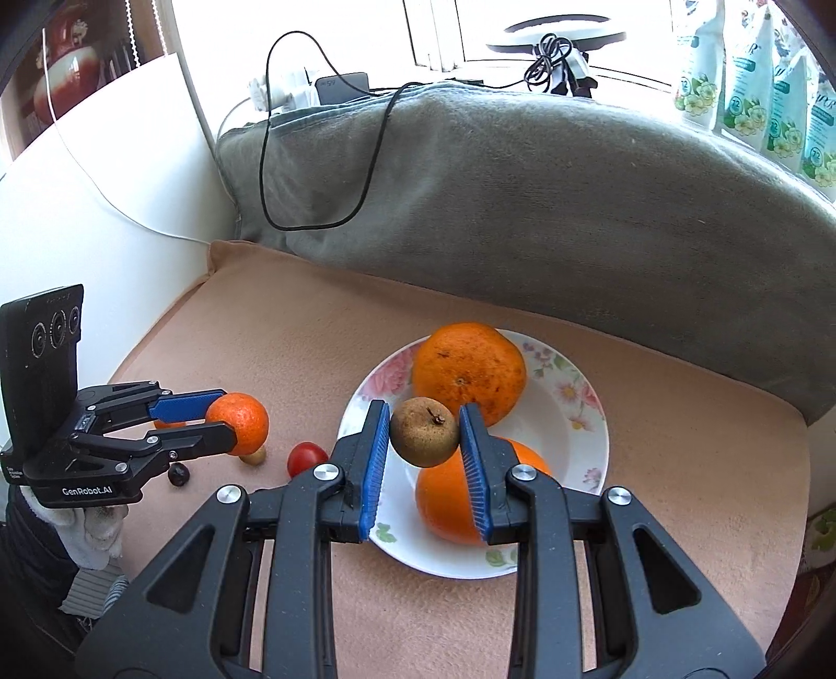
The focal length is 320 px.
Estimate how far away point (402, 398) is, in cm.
23.9
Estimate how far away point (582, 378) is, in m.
0.20
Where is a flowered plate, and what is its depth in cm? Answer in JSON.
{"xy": [558, 418], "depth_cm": 20.4}
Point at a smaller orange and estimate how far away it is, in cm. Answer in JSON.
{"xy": [242, 411], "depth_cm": 16.1}
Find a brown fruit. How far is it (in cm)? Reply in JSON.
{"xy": [422, 428], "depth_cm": 11.3}
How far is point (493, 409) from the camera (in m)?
0.19
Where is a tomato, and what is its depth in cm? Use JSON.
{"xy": [306, 453], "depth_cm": 20.8}
